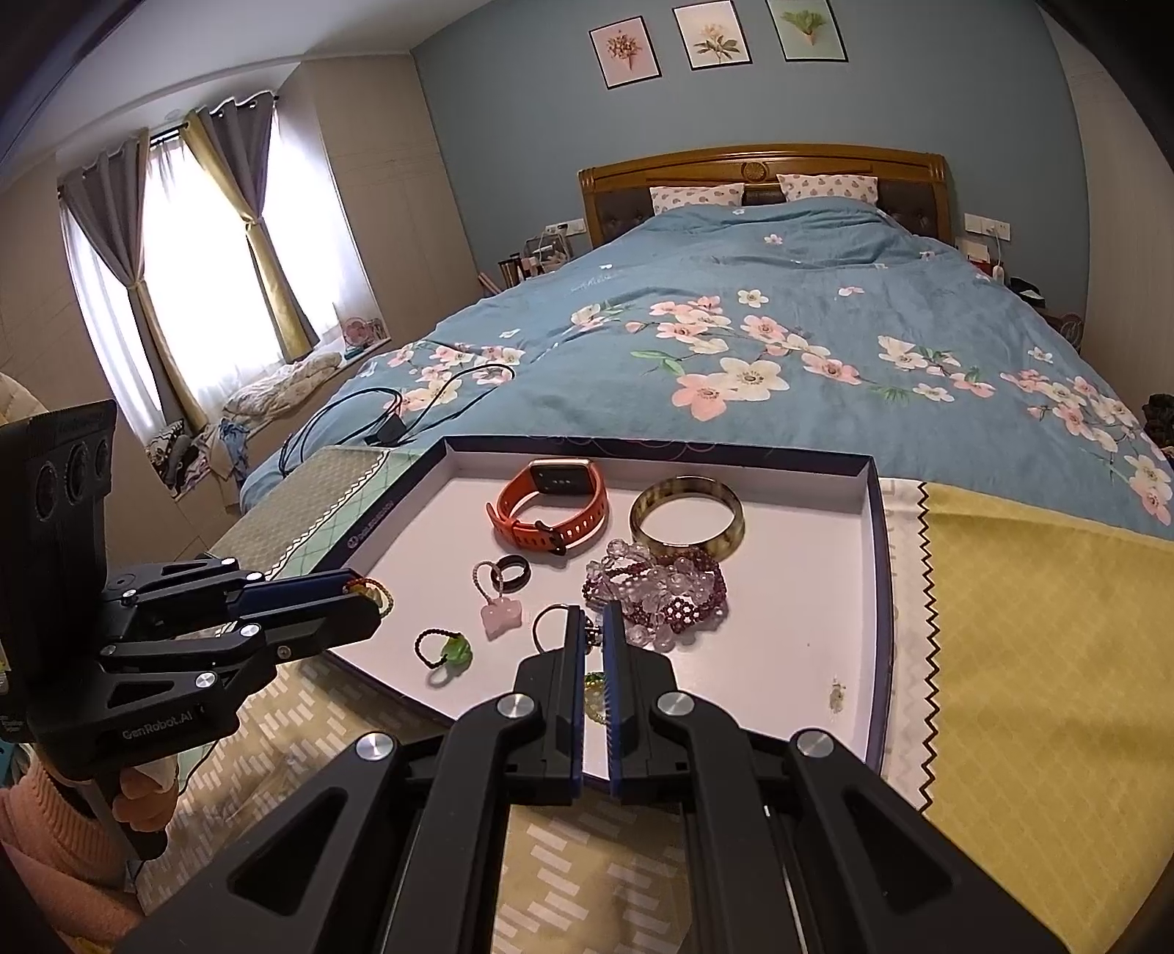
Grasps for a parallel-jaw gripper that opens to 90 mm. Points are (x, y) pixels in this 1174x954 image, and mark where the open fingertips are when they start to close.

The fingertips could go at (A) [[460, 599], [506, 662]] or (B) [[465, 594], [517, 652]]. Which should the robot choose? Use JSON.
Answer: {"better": "B", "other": "slips"}

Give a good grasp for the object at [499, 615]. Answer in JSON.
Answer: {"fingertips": [[481, 586], [514, 648]]}

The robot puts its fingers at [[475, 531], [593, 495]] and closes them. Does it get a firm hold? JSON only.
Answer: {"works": false, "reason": "finger_hits_object"}

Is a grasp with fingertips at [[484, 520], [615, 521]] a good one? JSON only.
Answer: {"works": true}

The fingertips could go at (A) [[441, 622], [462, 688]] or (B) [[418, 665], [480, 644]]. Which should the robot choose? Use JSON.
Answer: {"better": "A", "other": "blocked"}

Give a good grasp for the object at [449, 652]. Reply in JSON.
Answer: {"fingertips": [[433, 616], [463, 700]]}

